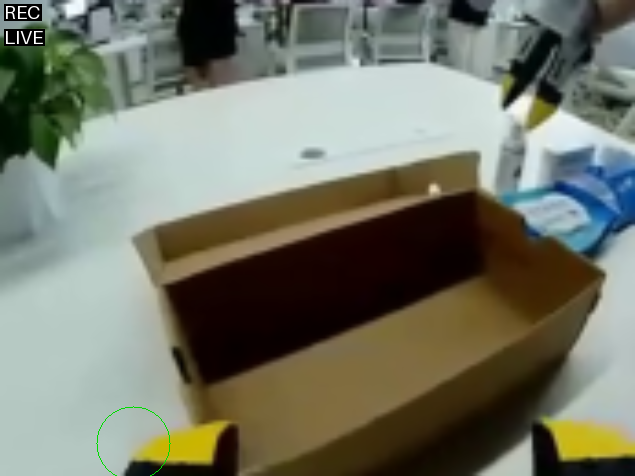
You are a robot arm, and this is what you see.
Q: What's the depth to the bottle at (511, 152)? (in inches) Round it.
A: 18
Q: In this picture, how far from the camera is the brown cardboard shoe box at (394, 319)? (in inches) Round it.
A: 14
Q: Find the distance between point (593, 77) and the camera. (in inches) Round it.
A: 117
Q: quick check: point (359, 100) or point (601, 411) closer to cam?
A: point (601, 411)
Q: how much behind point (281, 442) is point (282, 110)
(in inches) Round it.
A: 23
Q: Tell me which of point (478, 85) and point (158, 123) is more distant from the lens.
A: point (478, 85)
